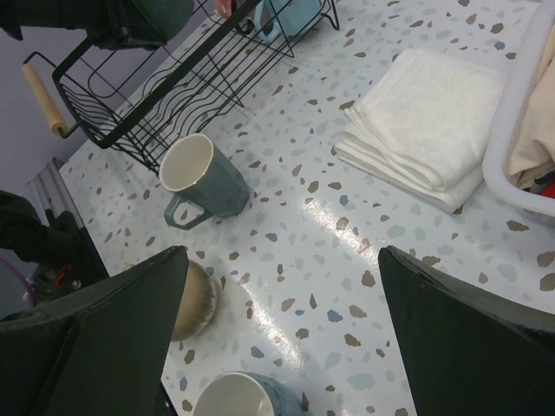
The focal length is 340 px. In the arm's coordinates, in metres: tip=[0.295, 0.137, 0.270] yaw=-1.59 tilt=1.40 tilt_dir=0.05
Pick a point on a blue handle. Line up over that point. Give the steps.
Blue handle: at (178, 199)
Where the gripper would land: (381, 340)
Gap right in the image ≈ -0.208 m
Gap up in the image ≈ 0.165 m
Image right, in the arm's axes = (cos(yaw), sin(yaw)) = (cos(-1.59), sin(-1.59)) = (-0.019, -1.000)
Image up, in the arm's axes = (-sin(yaw), cos(yaw)) = (1.000, -0.019)
Move = gap right × image right + gap up × image up = -0.208 × (-0.019, -1.000) + 0.165 × (1.000, -0.019) = (0.169, 0.205) m
New position = tip + move = (0.295, 0.137) + (0.169, 0.205) = (0.464, 0.342) m
Distance to move = √(0.169² + 0.205²) = 0.266 m
Already lined up (within 0.02 m)? 0.266 ≥ 0.02, so no
